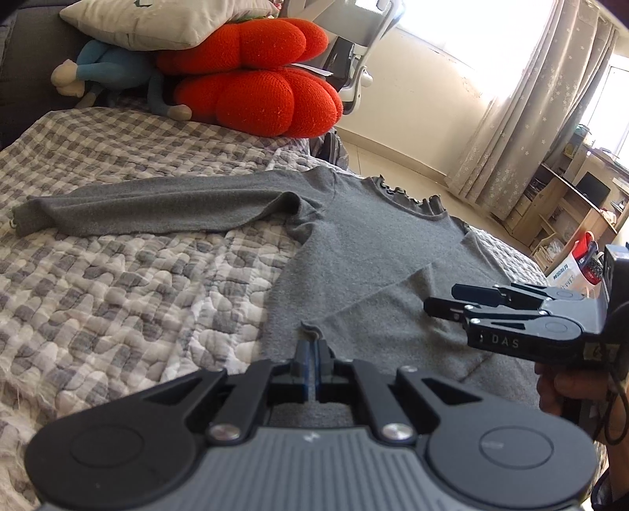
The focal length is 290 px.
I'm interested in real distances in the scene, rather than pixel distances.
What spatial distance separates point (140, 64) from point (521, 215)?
2640 millimetres

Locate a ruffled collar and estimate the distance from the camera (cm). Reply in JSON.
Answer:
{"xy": [409, 201], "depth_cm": 43.3}

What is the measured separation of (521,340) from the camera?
151mm

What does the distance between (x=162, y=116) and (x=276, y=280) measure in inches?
16.04

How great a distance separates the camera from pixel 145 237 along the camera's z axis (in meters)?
0.23

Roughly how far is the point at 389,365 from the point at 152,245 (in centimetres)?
21.1

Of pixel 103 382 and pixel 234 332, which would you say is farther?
pixel 234 332

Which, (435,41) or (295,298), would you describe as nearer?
(295,298)

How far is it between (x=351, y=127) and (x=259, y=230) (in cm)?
216.3

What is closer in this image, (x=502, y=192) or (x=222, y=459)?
(x=222, y=459)

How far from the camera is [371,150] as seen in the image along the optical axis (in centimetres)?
216.0

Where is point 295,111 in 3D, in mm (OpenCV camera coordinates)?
(-26, -291, 460)

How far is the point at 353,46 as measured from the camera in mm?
835

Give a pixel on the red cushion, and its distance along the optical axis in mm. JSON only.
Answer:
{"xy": [256, 98], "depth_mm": 417}

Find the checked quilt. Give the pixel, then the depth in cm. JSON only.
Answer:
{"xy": [130, 283], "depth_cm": 18.9}

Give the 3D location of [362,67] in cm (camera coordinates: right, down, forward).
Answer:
(21.2, -86.0, 96.8)

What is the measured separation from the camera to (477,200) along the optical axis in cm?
210.2

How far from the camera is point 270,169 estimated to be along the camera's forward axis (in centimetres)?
37.8

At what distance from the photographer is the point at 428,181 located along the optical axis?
85.57 inches

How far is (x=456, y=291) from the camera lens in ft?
0.84
